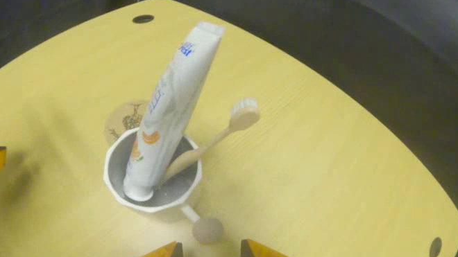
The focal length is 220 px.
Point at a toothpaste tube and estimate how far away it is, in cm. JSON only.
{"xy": [173, 102], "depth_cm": 13.6}
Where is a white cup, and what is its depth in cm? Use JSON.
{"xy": [163, 209], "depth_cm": 14.7}
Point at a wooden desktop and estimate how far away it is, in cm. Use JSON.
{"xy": [335, 177], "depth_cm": 27.9}
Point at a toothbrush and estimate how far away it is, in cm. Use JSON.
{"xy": [243, 118], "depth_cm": 12.2}
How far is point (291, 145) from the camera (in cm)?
30.3
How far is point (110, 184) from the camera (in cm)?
15.9
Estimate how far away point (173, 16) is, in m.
0.47
